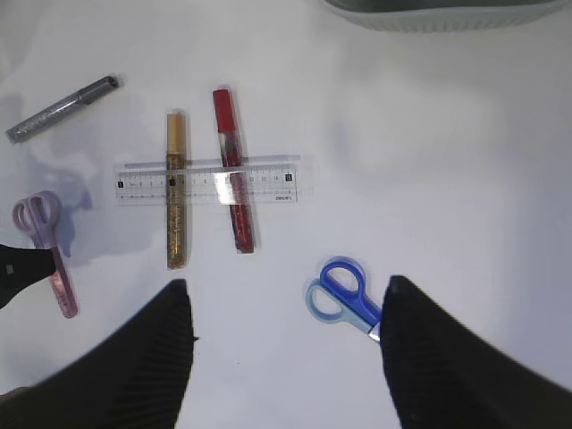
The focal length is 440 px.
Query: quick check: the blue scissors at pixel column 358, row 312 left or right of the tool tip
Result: right
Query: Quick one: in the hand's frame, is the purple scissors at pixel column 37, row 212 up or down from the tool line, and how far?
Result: 11.5 cm down
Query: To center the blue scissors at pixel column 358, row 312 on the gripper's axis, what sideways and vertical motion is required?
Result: 5.9 cm right / 14.2 cm down
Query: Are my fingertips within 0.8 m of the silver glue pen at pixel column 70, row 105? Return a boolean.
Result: true
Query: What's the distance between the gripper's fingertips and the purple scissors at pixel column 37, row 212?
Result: 38.7 cm
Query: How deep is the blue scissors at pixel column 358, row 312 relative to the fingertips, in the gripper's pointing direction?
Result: 16.3 cm
